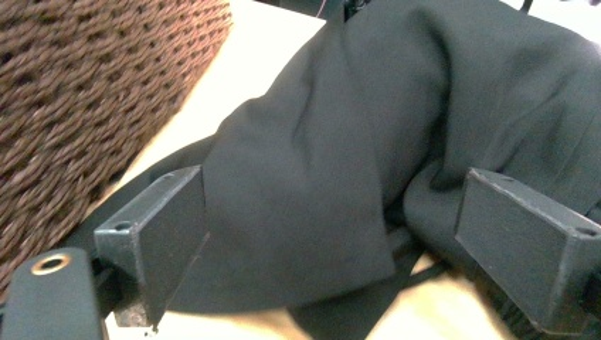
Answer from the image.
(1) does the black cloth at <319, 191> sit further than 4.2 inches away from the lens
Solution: Yes
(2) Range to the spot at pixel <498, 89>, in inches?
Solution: In this image, the depth of the spot at pixel <498, 89> is roughly 5.5 inches.
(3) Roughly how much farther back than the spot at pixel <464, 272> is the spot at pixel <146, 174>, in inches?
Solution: Relative to the spot at pixel <464, 272>, the spot at pixel <146, 174> is further back by 1.6 inches.
